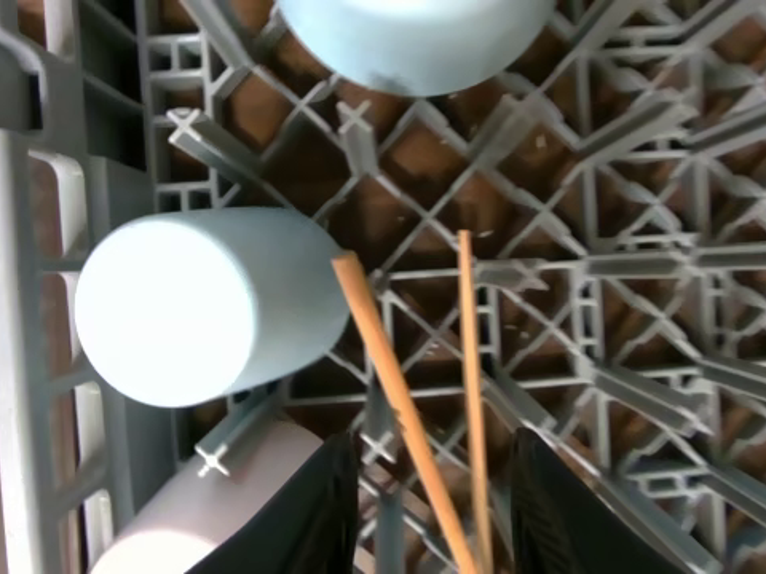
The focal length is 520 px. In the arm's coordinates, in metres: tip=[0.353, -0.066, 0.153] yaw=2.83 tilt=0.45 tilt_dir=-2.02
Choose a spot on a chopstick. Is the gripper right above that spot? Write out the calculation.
Chopstick: at (466, 286)
Going straight down, the gripper lands at: (401, 365)
Offset right in the picture ≈ 0.027 m
Offset up in the picture ≈ 0.036 m
Picture right, in the arm's axes = (cos(yaw), sin(yaw)) = (cos(2.83), sin(2.83)) = (-0.952, 0.307)
Picture up, in the arm's axes = (-sin(yaw), cos(yaw)) = (-0.307, -0.952)
Move = offset right × picture right + offset up × picture up = 0.027 × (-0.952, 0.307) + 0.036 × (-0.307, -0.952) = (-0.037, -0.026) m
Target = tip + move = (0.353, -0.066) + (-0.037, -0.026) = (0.316, -0.092) m
Length of the move = √((-0.037)² + (-0.026)²) = 0.045 m
Lined up (within 0.02 m)? 0.045 ≥ 0.02, so no
